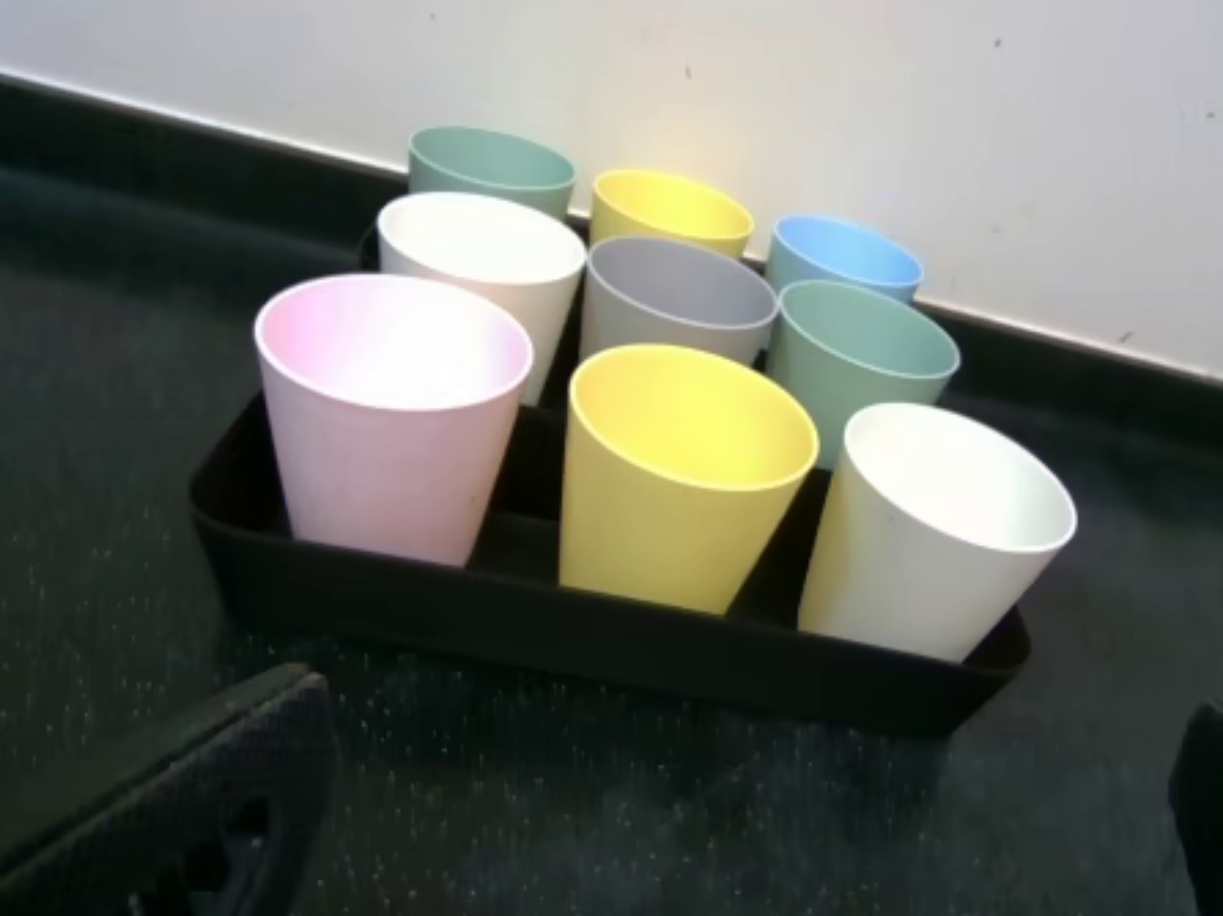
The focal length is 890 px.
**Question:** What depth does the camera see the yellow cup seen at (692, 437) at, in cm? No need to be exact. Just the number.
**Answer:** 33

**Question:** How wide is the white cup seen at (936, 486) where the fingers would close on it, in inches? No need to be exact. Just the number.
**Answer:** 3

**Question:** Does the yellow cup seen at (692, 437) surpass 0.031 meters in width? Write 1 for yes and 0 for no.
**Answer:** 1

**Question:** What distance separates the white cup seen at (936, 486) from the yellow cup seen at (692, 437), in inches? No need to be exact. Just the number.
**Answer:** 4

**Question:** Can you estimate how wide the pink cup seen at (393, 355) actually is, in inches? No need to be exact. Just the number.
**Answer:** 3

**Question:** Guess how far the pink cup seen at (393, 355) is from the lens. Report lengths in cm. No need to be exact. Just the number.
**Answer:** 30

